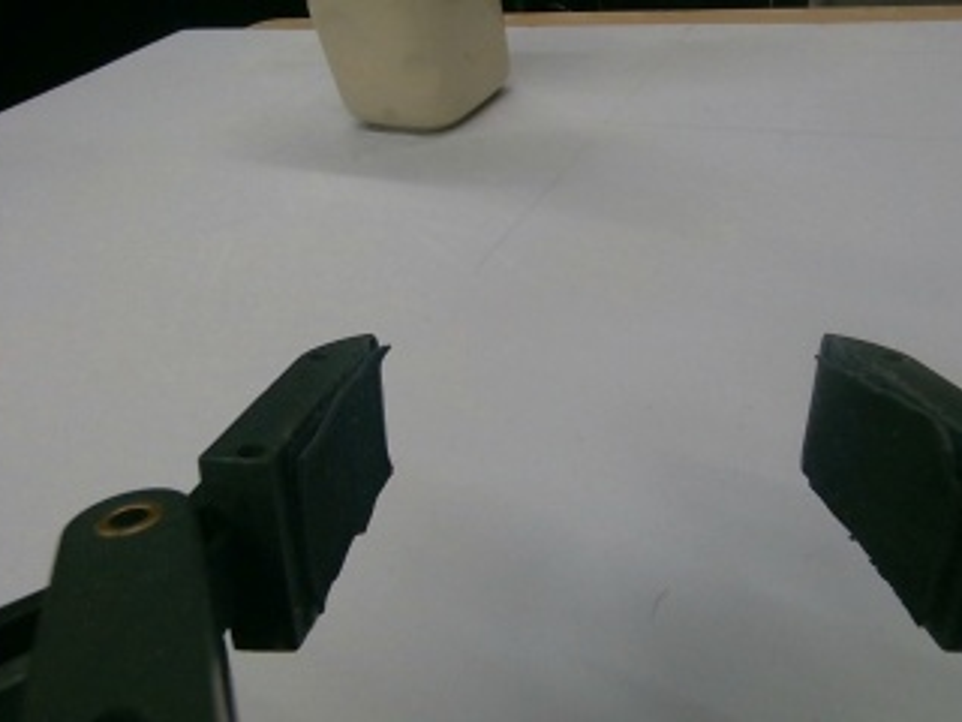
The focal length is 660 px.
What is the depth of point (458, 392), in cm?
20.3
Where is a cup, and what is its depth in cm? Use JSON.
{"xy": [407, 67], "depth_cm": 32.6}
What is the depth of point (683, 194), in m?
0.27
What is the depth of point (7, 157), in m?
0.43
